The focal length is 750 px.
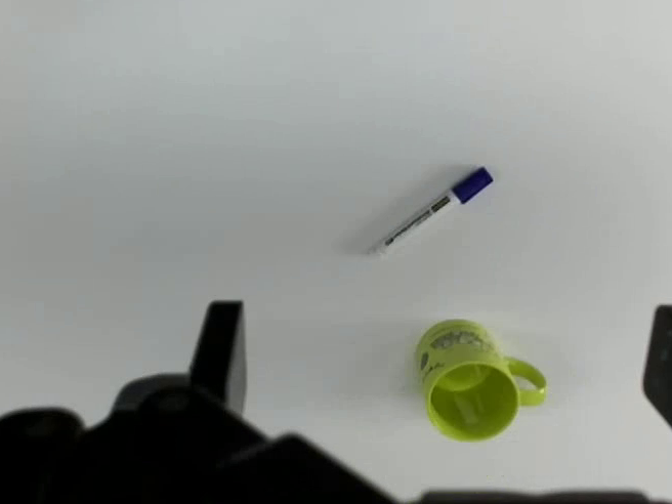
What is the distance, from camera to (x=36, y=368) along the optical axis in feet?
2.598

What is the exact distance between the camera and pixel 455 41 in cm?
68.5

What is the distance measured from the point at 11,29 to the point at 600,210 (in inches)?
22.87

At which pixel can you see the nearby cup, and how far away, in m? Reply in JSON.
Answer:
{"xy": [467, 376], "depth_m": 0.745}

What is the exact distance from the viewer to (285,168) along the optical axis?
2.367 ft

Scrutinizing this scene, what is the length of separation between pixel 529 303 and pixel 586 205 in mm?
113

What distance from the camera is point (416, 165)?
722mm

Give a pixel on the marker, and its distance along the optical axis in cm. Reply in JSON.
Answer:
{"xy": [430, 213], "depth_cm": 72.5}

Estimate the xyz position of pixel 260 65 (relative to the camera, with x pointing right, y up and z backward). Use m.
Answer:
(-0.070, 0.173, -0.689)

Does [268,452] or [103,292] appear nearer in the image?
[268,452]

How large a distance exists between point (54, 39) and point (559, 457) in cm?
67.1

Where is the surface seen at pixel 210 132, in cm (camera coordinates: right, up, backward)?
(-12.0, 11.4, -71.0)

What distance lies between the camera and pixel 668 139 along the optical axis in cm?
71.7

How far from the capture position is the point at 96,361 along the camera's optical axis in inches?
31.08

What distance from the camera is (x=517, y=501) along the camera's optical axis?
0.322ft

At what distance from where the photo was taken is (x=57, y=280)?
2.490 feet

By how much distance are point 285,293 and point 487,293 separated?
0.671 feet

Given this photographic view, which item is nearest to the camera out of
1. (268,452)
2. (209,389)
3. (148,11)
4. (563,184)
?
(268,452)

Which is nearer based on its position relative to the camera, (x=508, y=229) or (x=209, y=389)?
(x=209, y=389)
